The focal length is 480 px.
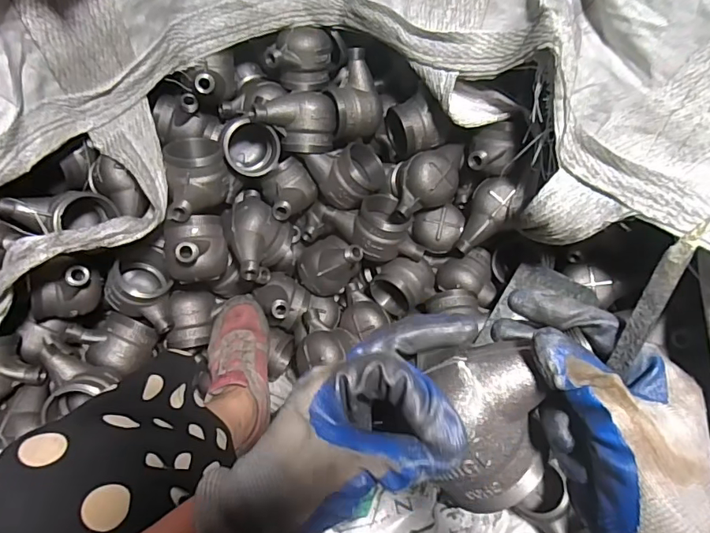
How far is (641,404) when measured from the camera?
0.758ft

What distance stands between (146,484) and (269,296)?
43.0 centimetres

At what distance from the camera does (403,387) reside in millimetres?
244

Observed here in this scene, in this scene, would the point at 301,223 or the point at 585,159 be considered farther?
the point at 301,223

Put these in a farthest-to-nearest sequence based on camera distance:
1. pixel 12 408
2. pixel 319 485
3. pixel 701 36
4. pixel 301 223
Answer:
1. pixel 301 223
2. pixel 12 408
3. pixel 701 36
4. pixel 319 485

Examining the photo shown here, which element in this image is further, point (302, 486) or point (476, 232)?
point (476, 232)

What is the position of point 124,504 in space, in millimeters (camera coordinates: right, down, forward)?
(-134, 138, 279)

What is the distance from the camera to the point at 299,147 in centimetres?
68.3

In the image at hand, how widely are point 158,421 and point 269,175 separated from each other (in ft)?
1.314

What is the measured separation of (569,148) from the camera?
1.797 ft

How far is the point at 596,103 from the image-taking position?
1.813ft

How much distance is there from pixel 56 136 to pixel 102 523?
0.499 meters

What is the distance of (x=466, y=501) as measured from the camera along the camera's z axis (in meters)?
0.280

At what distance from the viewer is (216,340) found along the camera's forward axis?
0.677 meters

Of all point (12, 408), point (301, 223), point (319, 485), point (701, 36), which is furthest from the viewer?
point (301, 223)

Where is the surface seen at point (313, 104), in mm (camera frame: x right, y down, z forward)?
(-57, -224, 662)

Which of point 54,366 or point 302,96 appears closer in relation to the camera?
point 54,366

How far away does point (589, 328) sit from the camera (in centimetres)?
26.6

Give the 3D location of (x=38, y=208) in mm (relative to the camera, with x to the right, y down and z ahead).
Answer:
(-385, -70, 582)

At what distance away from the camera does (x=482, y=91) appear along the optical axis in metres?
0.628

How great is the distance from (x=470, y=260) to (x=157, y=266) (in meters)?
0.462

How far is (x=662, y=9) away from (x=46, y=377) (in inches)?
32.97
